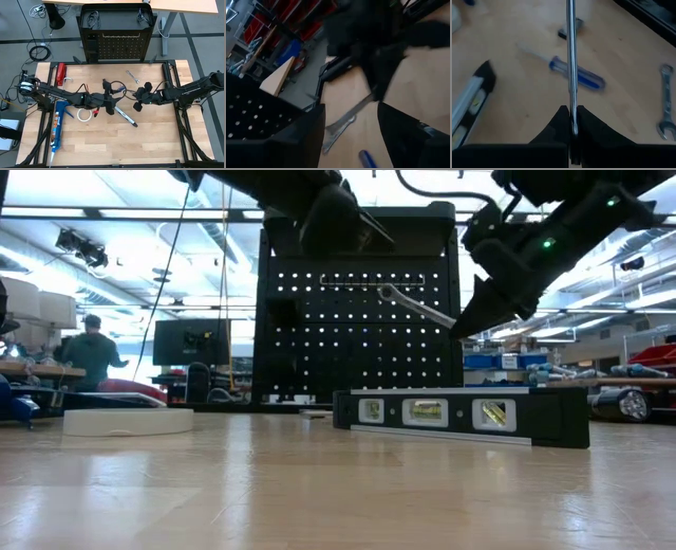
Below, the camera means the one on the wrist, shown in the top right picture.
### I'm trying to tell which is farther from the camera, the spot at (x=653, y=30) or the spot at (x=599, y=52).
the spot at (x=653, y=30)

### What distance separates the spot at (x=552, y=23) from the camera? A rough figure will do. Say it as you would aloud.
three hundred twenty-nine millimetres

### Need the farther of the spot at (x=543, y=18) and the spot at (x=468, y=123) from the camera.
the spot at (x=543, y=18)

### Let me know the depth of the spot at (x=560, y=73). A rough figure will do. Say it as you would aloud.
two hundred fifty-eight millimetres

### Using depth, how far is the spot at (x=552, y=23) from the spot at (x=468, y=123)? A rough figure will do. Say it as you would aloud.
two hundred fifty-one millimetres

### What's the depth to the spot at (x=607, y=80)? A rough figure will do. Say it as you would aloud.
two hundred sixty millimetres

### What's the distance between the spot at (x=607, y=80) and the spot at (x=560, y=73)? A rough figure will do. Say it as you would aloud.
eighty millimetres

